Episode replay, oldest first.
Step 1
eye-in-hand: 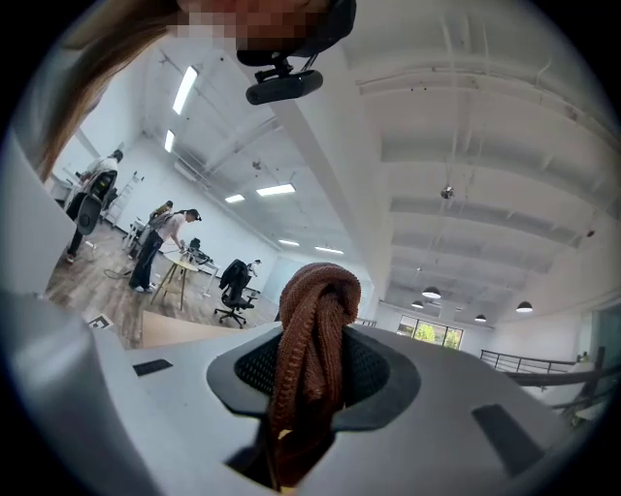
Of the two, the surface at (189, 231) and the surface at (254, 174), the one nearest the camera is the surface at (254, 174).
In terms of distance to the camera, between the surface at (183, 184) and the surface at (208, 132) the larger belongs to the surface at (183, 184).
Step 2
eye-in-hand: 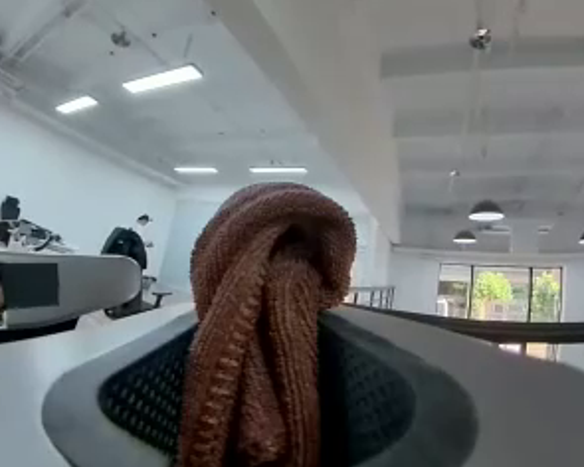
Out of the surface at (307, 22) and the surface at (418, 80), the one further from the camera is the surface at (418, 80).
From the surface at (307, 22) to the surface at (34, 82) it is 5.95m.
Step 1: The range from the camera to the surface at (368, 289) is 5.54m.
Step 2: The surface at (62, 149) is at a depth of 5.43m.
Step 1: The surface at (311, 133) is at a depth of 0.93m.
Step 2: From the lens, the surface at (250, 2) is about 1.03m away.
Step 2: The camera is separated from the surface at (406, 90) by 3.67m.
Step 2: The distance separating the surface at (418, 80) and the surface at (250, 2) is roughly 3.17m.
